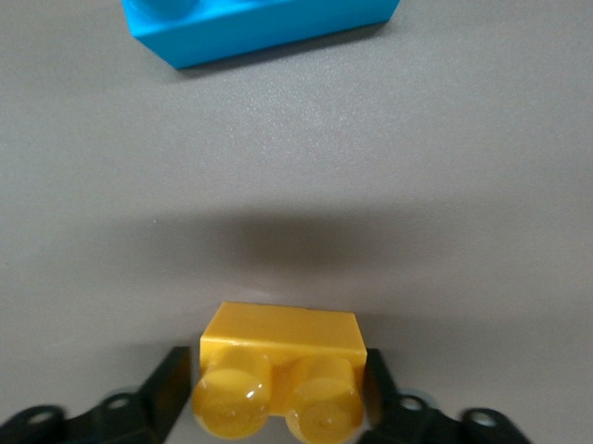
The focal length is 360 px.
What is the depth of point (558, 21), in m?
0.147
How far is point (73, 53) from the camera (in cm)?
14.9
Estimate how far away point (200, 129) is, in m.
0.154
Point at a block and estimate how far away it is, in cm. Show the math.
Location: (291, 363)
Edge pixels: (200, 368), (361, 378)
Apparent size = sqrt((361 - 200)**2 + (378 - 368)**2) = 161 px
True size ~ 6.0 cm
Depth = focal length * true size / apparent size = 360 * 6.0 / 161 = 13.4 cm
